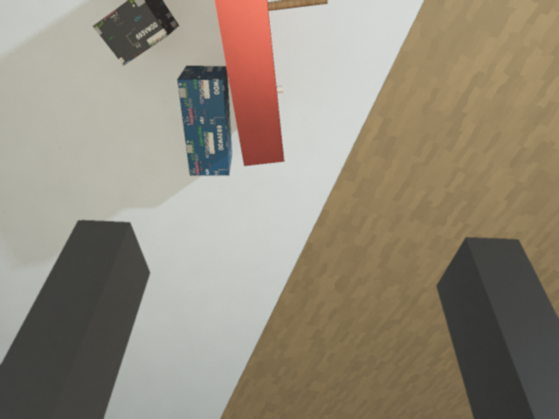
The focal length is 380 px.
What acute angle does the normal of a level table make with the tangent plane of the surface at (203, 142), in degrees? approximately 90°
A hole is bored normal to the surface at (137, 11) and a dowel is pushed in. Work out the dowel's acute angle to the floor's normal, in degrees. approximately 0°
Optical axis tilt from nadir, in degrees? approximately 34°
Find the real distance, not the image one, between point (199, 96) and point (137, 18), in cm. approximately 10 cm
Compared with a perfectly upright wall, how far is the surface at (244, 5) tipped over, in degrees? approximately 90°
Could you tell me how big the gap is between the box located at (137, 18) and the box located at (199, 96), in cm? approximately 4 cm
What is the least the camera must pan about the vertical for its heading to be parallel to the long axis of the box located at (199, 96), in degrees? approximately 5°
